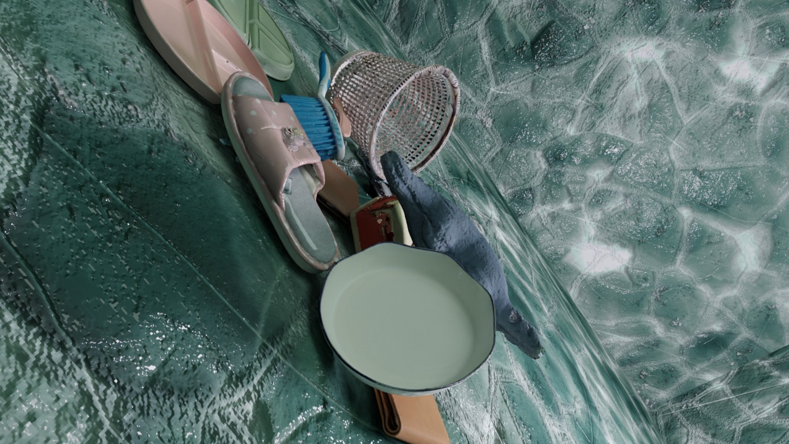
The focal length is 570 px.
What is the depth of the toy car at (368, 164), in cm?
112.0
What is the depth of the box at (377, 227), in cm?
87.7
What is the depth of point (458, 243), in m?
0.762
